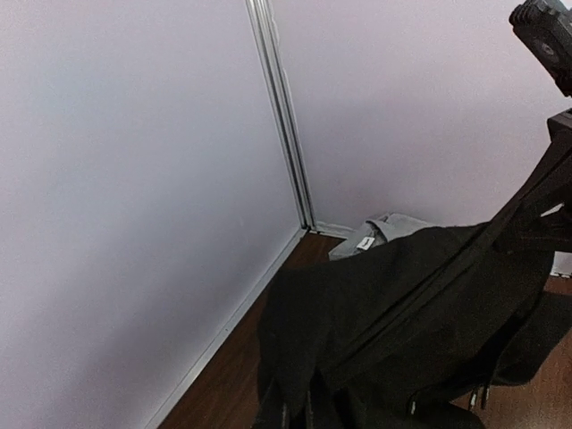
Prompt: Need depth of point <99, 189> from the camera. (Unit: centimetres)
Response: about 35.6cm

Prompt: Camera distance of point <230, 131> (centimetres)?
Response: about 56.6cm

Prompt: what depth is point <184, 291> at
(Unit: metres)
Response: about 0.511m

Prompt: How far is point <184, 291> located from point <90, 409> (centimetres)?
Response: about 27.2cm

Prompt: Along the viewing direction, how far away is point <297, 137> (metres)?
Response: about 0.662m

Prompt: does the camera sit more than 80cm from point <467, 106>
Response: no

